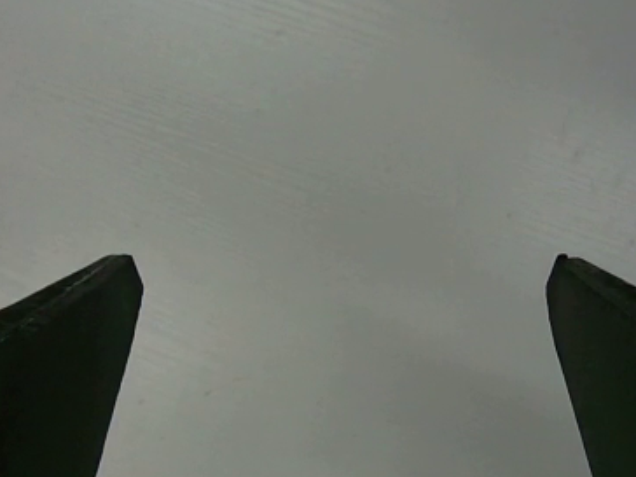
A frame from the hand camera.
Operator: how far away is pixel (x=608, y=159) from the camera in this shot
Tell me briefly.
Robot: In camera coordinates, pixel (x=608, y=159) has a depth of 305 mm.
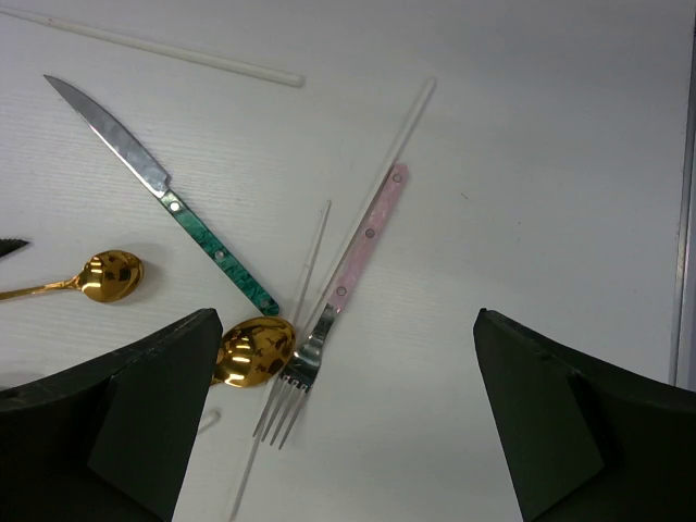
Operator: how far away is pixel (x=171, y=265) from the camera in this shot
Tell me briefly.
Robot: In camera coordinates, pixel (x=171, y=265) has a depth of 301 mm.
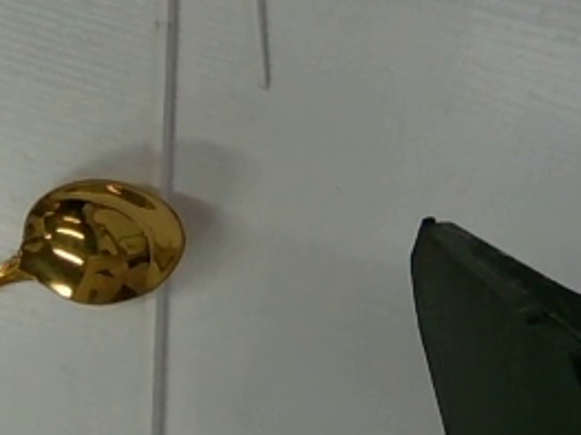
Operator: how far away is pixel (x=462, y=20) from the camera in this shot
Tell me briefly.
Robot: In camera coordinates, pixel (x=462, y=20) has a depth of 260 mm.
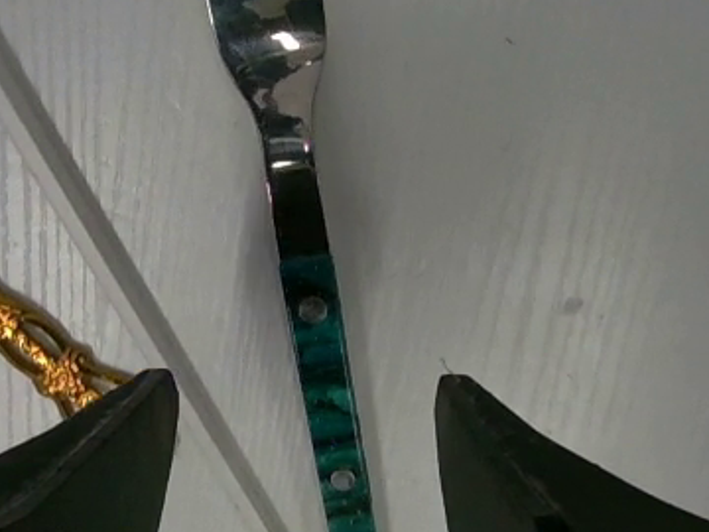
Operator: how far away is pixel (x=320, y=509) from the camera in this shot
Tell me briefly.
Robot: In camera coordinates, pixel (x=320, y=509) has a depth of 198 mm.
